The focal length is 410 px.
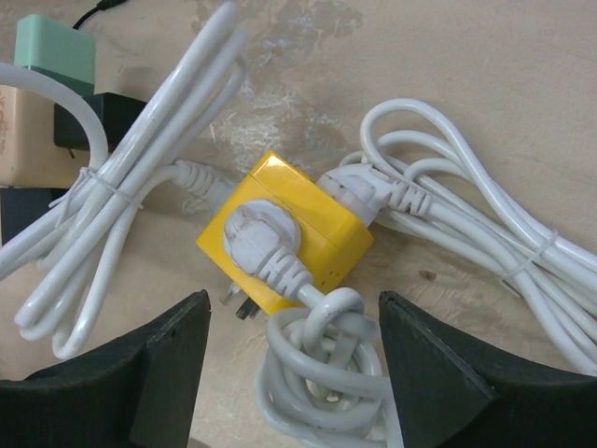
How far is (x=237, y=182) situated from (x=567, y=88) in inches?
7.70

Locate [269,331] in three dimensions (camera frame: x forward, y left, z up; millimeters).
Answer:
(153, 11, -41)

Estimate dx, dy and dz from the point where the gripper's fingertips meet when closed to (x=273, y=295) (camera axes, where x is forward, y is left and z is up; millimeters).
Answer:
(20, 9, -1)

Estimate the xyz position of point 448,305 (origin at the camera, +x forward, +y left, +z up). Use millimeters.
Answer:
(213, -79, -43)

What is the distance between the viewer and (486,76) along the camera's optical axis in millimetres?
230

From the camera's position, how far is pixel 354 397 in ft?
0.486

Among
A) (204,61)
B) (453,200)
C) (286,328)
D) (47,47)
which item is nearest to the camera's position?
(286,328)

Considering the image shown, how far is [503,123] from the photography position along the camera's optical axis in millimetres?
222

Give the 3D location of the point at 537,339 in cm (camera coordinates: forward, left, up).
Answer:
(19.8, -11.8, -5.7)

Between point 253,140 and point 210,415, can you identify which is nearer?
point 210,415

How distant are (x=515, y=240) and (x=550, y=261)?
0.060 ft

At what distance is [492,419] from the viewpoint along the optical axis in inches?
2.49

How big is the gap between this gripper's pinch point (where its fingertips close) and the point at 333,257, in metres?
0.035

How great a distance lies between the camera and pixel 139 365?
8.4cm

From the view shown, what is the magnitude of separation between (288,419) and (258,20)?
0.831 ft

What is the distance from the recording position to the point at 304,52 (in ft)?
0.876

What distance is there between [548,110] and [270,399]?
0.669 ft

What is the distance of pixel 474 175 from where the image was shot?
200 millimetres

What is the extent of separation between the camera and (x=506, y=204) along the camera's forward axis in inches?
7.40

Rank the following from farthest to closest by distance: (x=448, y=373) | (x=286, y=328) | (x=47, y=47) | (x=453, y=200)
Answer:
(x=47, y=47), (x=453, y=200), (x=286, y=328), (x=448, y=373)

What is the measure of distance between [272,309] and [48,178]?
15.6cm

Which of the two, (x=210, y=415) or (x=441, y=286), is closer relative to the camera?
(x=441, y=286)

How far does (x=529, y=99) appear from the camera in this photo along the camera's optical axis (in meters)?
0.221

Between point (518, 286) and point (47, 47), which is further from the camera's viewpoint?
point (47, 47)

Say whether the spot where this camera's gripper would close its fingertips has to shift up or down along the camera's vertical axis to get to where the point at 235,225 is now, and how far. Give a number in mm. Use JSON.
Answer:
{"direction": "up", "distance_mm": 28}

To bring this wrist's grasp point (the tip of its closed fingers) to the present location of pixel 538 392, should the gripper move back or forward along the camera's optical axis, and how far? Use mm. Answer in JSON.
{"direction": "back", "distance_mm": 96}

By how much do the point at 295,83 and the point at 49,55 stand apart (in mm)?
146
